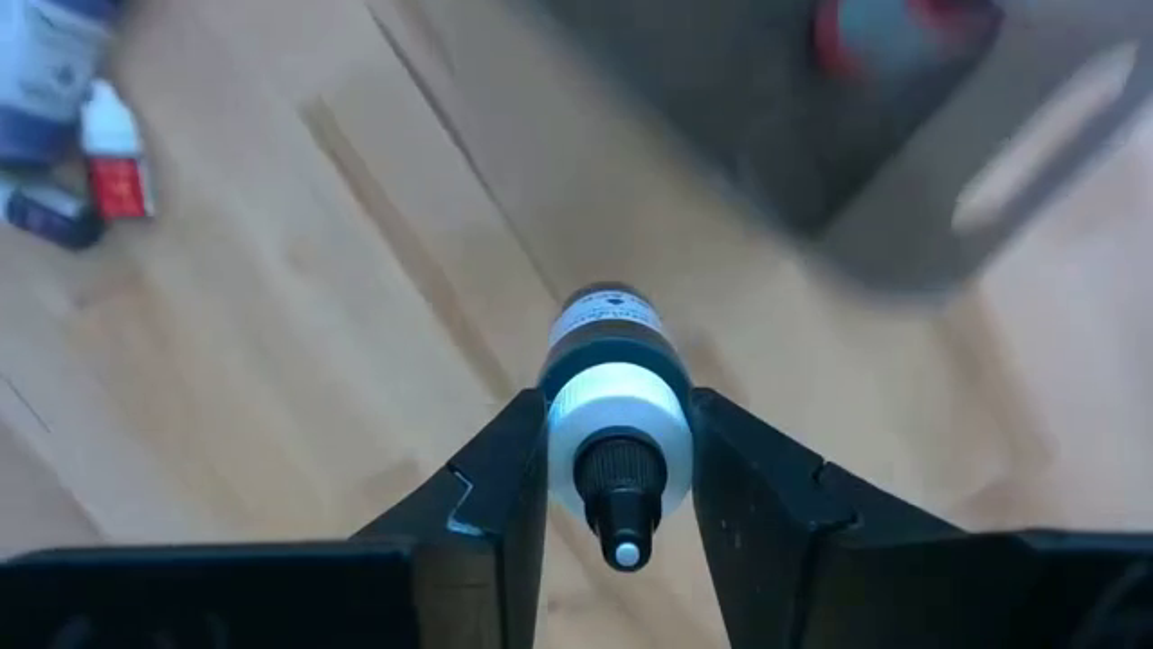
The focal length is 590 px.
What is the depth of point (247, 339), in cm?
24.2
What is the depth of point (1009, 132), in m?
0.226
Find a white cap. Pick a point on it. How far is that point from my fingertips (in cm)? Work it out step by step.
Where the fingertips would meet: pixel (630, 424), depth ≈ 10.9 cm
White cap: pixel (110, 134), depth ≈ 21.5 cm
Ahead = object depth - fingertip depth = 21.5 - 10.9 = 10.6 cm
Right of the fingertips ≈ -18.2 cm
Down from the fingertips ≈ -8.9 cm
Total distance = sqrt(ahead^2 + right^2 + down^2) = sqrt(10.6^2 + (-18.2)^2 + (-8.9)^2) = 22.9 cm
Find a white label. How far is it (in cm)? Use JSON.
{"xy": [54, 42], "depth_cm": 19.2}
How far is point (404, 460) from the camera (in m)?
0.252
